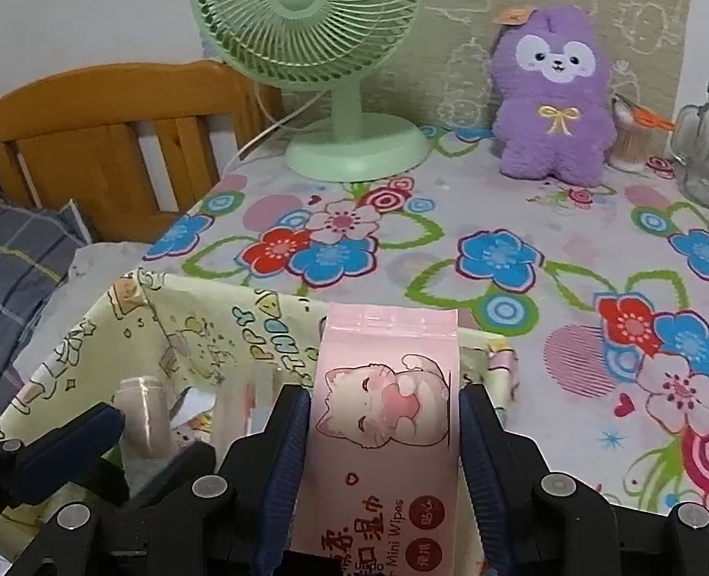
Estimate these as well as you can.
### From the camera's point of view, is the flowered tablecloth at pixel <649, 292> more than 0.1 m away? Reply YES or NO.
YES

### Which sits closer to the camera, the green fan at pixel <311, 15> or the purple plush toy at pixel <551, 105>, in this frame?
The green fan

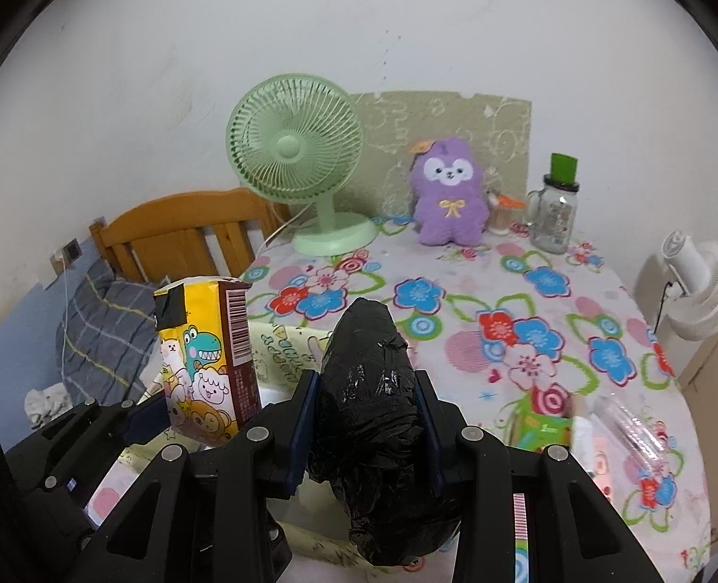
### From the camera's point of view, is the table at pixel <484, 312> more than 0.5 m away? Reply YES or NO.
NO

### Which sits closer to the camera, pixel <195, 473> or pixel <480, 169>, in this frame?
Pixel <195, 473>

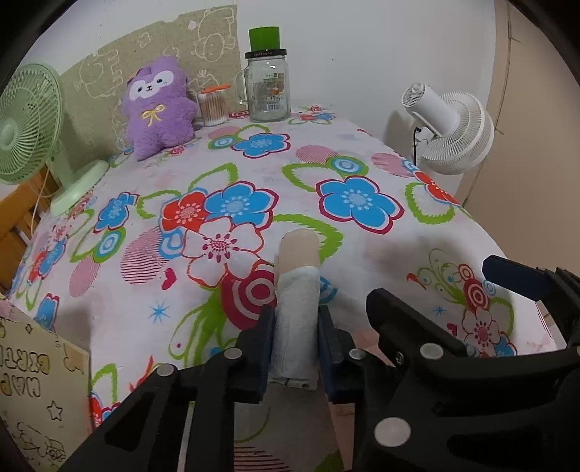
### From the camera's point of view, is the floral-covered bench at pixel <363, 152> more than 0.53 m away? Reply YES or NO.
NO

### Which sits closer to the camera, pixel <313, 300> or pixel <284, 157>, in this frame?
Pixel <313, 300>

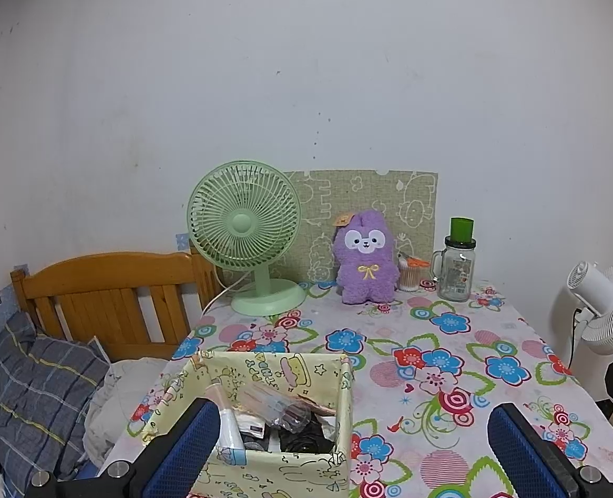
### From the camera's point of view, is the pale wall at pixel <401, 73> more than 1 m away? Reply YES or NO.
NO

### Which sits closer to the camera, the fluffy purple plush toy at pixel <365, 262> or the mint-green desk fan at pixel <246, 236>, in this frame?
The mint-green desk fan

